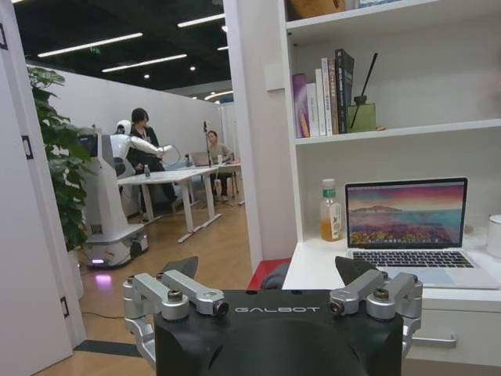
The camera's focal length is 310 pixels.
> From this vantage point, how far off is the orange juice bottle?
99.1 cm
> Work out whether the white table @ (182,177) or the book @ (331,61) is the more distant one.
the white table
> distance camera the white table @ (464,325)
63.5 cm
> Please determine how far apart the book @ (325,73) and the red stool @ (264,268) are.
76.9 cm
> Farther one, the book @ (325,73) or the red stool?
the red stool
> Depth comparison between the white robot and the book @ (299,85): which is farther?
the white robot
